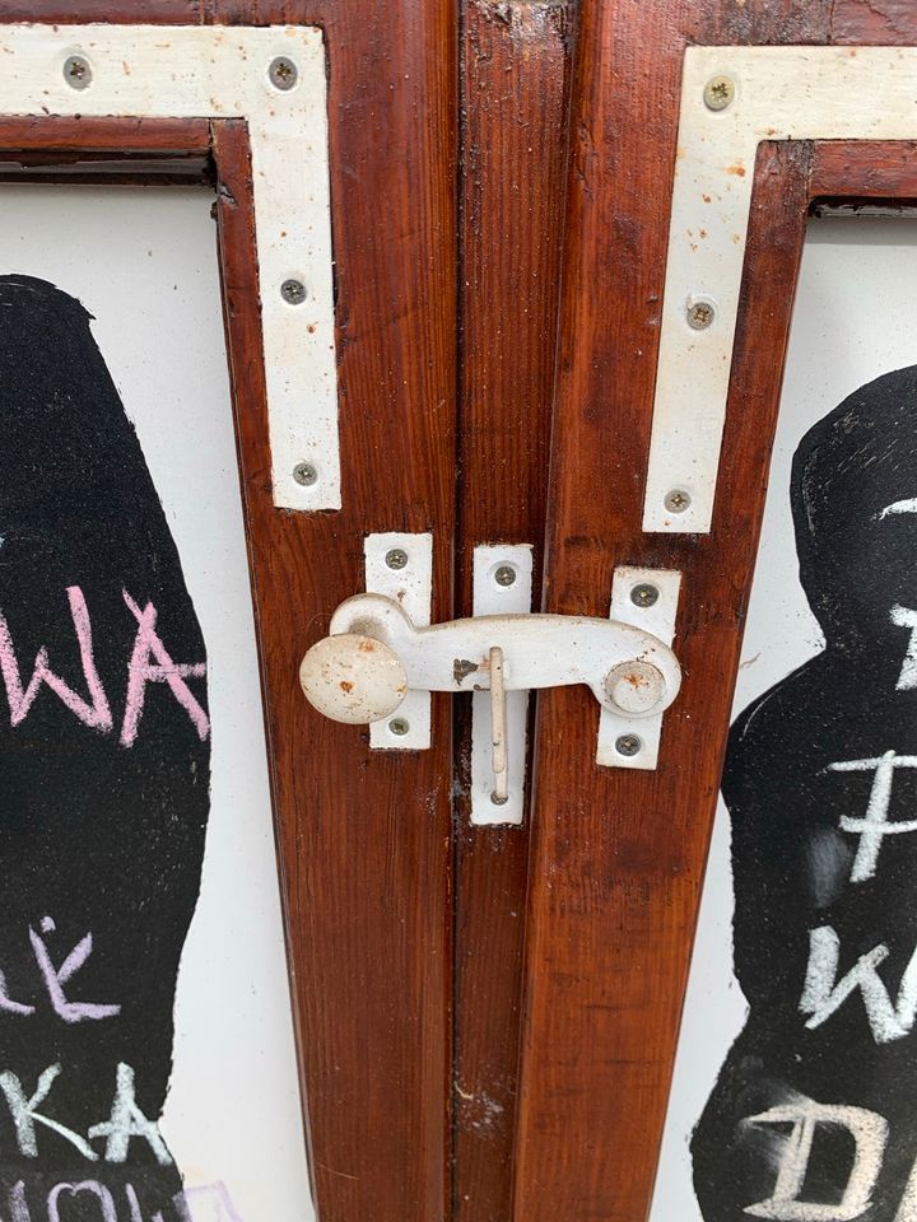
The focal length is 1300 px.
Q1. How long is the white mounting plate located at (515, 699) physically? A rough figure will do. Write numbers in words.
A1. four inches

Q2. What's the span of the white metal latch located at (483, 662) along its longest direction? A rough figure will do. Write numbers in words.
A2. five inches

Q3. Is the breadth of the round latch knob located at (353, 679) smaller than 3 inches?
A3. yes

